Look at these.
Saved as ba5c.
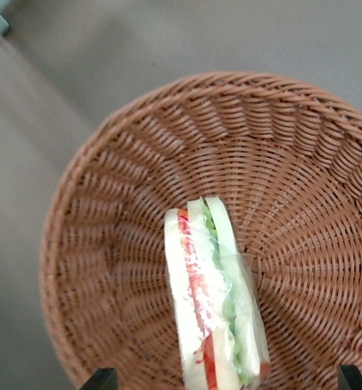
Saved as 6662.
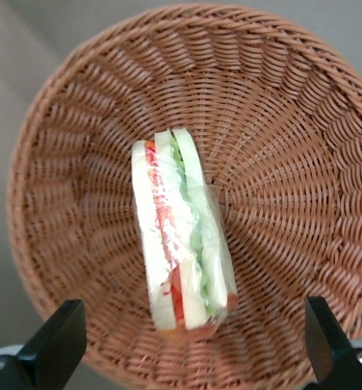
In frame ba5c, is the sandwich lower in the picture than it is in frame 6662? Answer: Yes
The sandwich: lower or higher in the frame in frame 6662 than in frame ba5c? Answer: Higher
